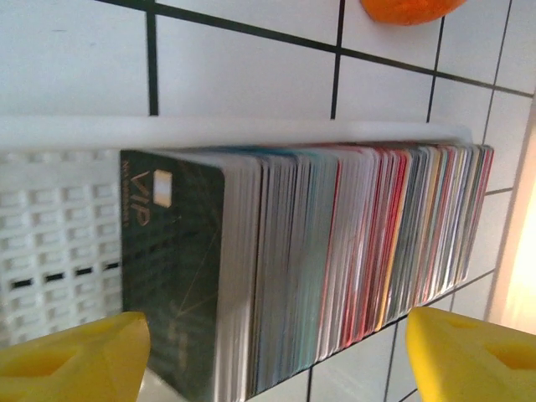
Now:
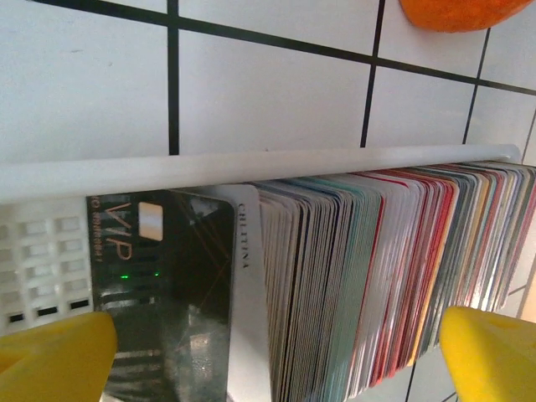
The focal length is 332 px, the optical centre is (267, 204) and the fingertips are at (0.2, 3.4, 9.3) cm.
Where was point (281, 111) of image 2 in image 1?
[253, 92]
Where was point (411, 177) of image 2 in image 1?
[367, 146]
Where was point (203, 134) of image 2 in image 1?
[180, 106]
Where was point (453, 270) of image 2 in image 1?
[413, 236]
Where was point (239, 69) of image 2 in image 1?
[213, 52]
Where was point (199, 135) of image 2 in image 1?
[177, 106]
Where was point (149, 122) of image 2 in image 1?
[131, 95]
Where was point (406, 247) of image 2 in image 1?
[365, 210]
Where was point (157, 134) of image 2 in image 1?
[138, 106]
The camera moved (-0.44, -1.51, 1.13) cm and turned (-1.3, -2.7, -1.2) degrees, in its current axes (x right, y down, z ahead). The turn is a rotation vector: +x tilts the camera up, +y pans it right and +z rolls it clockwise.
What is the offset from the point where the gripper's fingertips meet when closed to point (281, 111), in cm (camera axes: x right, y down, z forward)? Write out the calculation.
Same point in image 1: (253, 92)
Lens distortion: small
Corrected for the turn = (253, 92) rotated by (1.3, 2.7, 1.2) degrees = (271, 84)
Shift in y = 84 - 111 = -27 px
Pixels from centre = 84 - 204 = -120 px
Depth = (focal length * move down - pixels from centre * move ahead) / shift = (332 * (-1.51) - (-120) * 1.13) / (-27) = (-501.32 - (-135.6)) / (-27) = -365.72 / (-27) = 13.5 cm
Right of the camera = (x - centre x) * depth / focal length = (281 - 267) * 13.5 / 332 = 0.6 cm
Down from the camera = (y - centre y) * depth / focal length = (111 - 204) * 13.5 / 332 = -3.8 cm
From the fingertips = (right, down, depth) - fingertips = (0.6, -3.8, 13.5) - (0.2, 3.4, 9.3) = (0.4, -7.2, 4.2) cm
Between the fingers? no
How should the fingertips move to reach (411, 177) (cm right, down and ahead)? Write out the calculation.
Same point in image 1: (367, 146)
Lens distortion: small
Corrected for the turn = (367, 146) rotated by (1.3, 2.7, 1.2) degrees = (386, 140)
Shift in y = 140 - 177 = -37 px
Pixels from centre = 140 - 204 = -64 px
Depth = (focal length * move down - pixels from centre * move ahead) / shift = (332 * (-1.51) - (-64) * 1.13) / (-37) = (-501.32 - (-72.32)) / (-37) = -429 / (-37) = 11.6 cm
Right of the camera = (x - centre x) * depth / focal length = (411 - 267) * 11.6 / 332 = 5.0 cm
Down from the camera = (y - centre y) * depth / focal length = (177 - 204) * 11.6 / 332 = -0.9 cm
From the fingertips = (right, down, depth) - fingertips = (5.0, -0.9, 11.6) - (0.2, 3.4, 9.3) = (4.8, -4.3, 2.3) cm
Between the fingers? no
